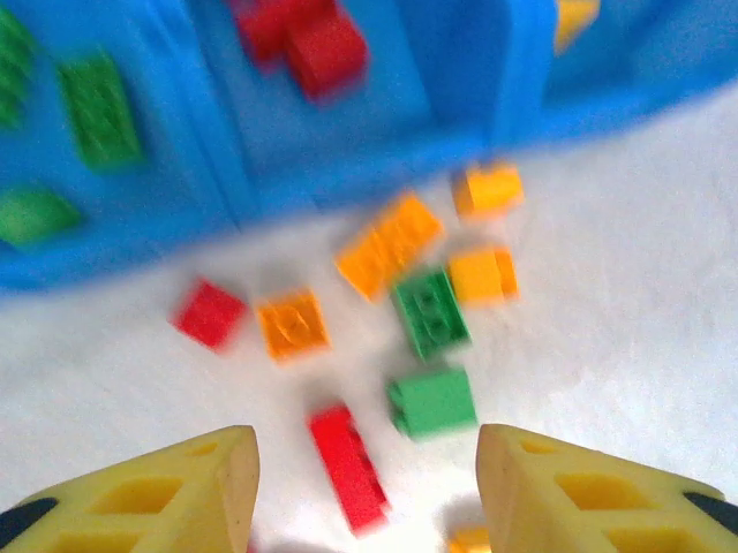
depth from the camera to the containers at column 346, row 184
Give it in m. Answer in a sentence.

Seen from the camera, the containers at column 346, row 184 lie at a depth of 0.236m.

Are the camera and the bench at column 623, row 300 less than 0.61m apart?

Yep

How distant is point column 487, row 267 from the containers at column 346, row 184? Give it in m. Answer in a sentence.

The 3D distance between the containers at column 346, row 184 and point column 487, row 267 comes to 0.096m.

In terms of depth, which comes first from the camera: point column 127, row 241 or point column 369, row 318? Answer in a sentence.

From the camera's viewpoint, the closer of point column 127, row 241 and point column 369, row 318 is point column 127, row 241.

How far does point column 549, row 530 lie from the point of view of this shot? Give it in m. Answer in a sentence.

From the lens, point column 549, row 530 is about 0.059m away.

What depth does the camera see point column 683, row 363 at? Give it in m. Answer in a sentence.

Point column 683, row 363 has a depth from the camera of 0.297m.

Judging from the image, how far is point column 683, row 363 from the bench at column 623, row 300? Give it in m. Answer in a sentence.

The distance of point column 683, row 363 from the bench at column 623, row 300 is about 0.058m.

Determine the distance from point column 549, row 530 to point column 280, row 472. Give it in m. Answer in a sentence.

The actual distance between point column 549, row 530 and point column 280, row 472 is close to 0.230m.

